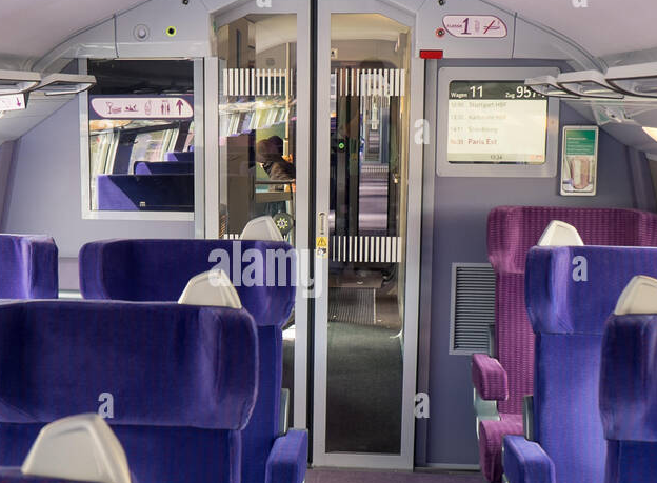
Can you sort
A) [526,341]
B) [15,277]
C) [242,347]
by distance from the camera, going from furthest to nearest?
[526,341]
[15,277]
[242,347]

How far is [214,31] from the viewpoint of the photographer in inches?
237

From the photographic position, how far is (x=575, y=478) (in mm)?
3892

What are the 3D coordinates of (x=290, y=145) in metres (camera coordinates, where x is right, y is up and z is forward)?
(-0.24, 0.59, 6.13)

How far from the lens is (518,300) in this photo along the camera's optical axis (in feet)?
17.6

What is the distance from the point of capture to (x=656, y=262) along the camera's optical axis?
12.4ft

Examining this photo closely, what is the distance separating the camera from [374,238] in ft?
20.1

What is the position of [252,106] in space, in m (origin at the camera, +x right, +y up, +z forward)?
(-0.48, 0.83, 6.12)

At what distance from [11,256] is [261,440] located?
125cm

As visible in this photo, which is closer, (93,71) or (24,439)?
(24,439)

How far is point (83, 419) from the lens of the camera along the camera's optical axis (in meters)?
1.35

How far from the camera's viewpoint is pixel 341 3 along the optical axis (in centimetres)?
603

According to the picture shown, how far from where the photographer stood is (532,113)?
6008 millimetres

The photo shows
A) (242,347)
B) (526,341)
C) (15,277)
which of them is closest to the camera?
(242,347)

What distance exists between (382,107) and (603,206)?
1.44 metres

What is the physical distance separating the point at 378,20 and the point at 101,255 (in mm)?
2965

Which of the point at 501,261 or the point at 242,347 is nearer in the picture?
the point at 242,347

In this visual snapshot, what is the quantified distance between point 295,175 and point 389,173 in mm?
574

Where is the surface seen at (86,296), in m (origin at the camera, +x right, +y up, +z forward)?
(-0.91, -0.21, 3.65)

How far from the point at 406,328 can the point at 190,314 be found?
3842mm

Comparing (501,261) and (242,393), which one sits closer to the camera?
(242,393)

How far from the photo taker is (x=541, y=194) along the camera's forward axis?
605 centimetres

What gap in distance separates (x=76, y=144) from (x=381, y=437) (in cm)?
268
